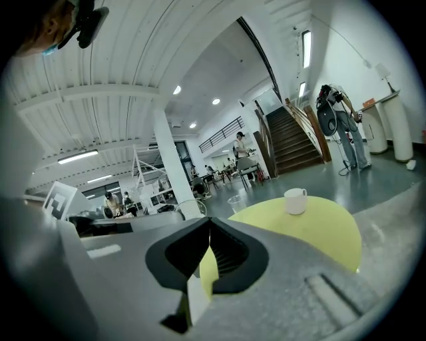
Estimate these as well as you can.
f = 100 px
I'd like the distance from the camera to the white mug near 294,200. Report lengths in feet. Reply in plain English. The white mug near 294,200 appears at a camera distance of 1.1ft.
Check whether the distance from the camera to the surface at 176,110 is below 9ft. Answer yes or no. No
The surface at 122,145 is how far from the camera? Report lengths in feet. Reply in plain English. From the viewpoint of this photo, the surface at 122,145 is 7.8ft away.
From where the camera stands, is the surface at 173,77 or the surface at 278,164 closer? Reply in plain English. In the comparison between the surface at 173,77 and the surface at 278,164, the closer to the camera is the surface at 173,77.
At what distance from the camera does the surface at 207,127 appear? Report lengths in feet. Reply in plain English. In this image, the depth of the surface at 207,127 is roughly 25.1ft.
